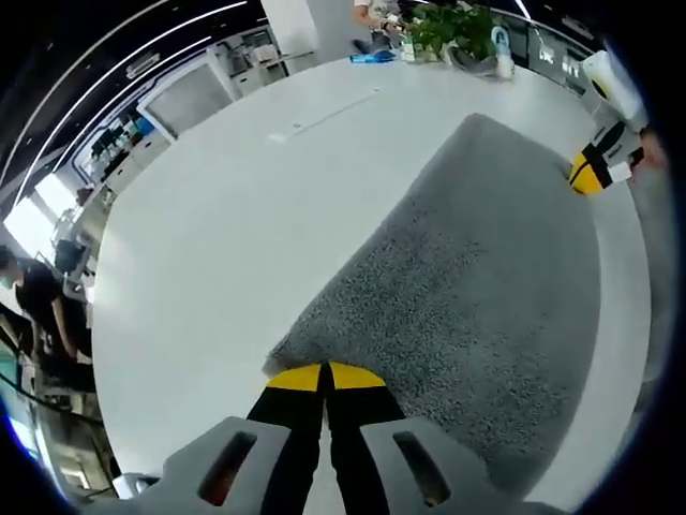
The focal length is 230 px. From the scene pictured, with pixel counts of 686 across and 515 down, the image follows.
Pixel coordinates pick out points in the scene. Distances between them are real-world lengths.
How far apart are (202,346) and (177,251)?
134mm

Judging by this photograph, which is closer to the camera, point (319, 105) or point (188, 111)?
point (319, 105)

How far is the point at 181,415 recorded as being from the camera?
12.0cm

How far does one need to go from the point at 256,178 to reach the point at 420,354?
0.257m

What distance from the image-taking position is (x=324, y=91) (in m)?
0.425

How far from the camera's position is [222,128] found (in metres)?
0.459

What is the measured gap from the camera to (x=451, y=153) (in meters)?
0.174

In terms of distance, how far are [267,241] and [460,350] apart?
0.169m

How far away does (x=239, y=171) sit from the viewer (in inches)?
11.14

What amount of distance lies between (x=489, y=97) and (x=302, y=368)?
571mm

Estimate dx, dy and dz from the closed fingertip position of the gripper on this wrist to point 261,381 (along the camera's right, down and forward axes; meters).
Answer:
(-0.046, 0.029, 0.005)

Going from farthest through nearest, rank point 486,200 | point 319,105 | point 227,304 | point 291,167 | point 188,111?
point 188,111, point 319,105, point 291,167, point 227,304, point 486,200

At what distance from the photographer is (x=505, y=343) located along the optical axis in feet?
0.313

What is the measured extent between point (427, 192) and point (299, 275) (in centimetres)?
11.3

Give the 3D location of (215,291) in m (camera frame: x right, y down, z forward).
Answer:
(-0.104, 0.026, 0.178)

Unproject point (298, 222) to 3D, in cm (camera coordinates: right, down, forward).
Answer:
(-3.2, -3.4, 19.8)

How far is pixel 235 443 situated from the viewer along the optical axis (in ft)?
0.154

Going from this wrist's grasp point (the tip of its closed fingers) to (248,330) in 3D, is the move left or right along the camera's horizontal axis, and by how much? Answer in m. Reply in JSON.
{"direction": "left", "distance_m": 0.061}

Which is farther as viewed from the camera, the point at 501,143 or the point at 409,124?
the point at 409,124

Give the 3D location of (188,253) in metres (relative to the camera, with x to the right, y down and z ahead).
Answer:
(-0.163, -0.008, 0.215)

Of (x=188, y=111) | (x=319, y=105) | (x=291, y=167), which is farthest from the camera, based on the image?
(x=188, y=111)

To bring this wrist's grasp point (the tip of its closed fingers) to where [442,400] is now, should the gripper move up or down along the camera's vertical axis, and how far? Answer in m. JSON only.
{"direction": "down", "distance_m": 0.021}

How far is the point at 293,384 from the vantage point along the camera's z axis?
85 millimetres

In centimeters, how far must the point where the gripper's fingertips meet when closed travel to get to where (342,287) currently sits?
3.7

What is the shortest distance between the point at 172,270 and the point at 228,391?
6.18 inches

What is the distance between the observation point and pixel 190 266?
20.4cm

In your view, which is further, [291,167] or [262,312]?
[291,167]
